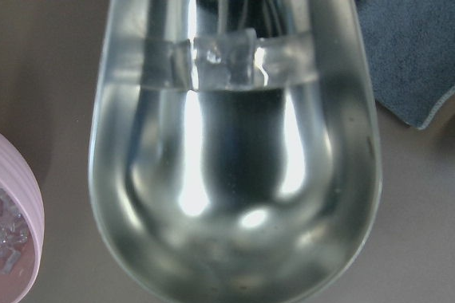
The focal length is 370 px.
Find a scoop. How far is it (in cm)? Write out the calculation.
Position in the image: (235, 175)
Opposite edges: (90, 190), (379, 190)
Size in the image = 379 - 90 = 289 px
Real size ~ 11.8 cm
Distance from the camera = focal length * real size / size in the image = 370 * 11.8 / 289 = 15.1 cm
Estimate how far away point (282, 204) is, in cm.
14.4
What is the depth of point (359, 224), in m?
0.15
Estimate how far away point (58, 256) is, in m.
0.41
